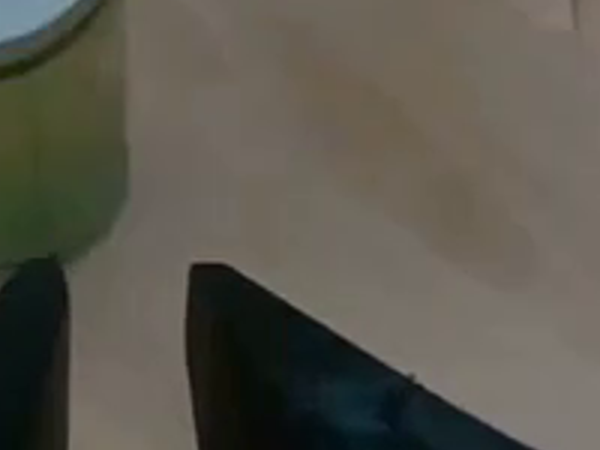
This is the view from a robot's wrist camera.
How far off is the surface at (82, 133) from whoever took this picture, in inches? 7.8 inches
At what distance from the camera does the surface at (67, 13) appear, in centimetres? 16.2 centimetres
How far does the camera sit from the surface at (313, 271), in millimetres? 254 millimetres
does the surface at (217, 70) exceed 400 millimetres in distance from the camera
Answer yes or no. no
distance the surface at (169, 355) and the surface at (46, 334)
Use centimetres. 15.7 centimetres
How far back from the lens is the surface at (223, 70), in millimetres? 277 millimetres
